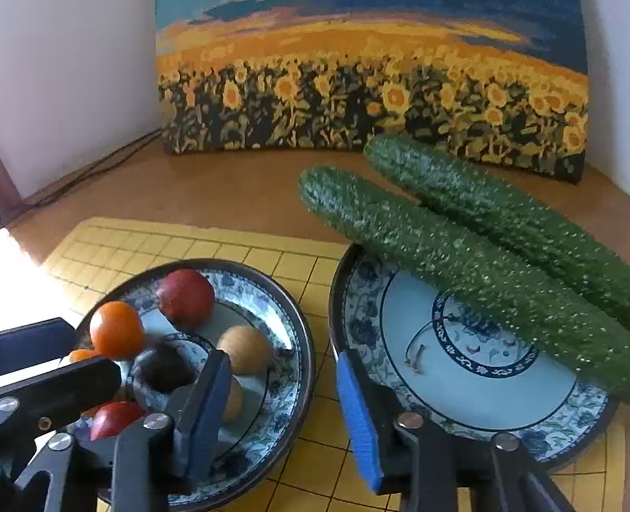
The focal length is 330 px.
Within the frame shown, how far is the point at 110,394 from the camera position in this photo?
0.095m

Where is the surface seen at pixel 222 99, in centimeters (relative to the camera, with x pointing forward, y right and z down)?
(32.6, -9.9, -17.5)

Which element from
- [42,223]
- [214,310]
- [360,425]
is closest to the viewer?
[360,425]

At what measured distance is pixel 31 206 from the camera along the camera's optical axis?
0.347 m

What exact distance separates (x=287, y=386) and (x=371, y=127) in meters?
0.259

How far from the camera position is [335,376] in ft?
0.498

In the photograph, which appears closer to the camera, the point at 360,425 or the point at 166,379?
the point at 360,425

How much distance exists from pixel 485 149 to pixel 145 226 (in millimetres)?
327

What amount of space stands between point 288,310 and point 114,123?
0.430 metres

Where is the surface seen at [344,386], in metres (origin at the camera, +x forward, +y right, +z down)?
(0.103, 0.010, 0.043)

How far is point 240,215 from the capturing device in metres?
0.260

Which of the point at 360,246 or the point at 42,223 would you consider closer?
the point at 360,246

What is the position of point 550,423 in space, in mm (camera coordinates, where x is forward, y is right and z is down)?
(109, 113, 75)

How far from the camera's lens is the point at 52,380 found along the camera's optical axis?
7.4cm

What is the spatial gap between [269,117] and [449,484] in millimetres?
342

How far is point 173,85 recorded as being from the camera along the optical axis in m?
0.328

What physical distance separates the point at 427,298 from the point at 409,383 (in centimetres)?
5.3

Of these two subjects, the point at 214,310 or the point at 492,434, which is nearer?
the point at 492,434

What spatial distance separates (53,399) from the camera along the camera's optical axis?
7.0 centimetres

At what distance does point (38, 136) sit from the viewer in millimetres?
345

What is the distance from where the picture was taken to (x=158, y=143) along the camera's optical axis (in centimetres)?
41.0

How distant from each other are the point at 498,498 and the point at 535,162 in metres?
0.328

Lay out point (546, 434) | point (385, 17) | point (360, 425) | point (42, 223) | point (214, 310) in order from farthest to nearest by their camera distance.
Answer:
point (42, 223)
point (385, 17)
point (214, 310)
point (546, 434)
point (360, 425)
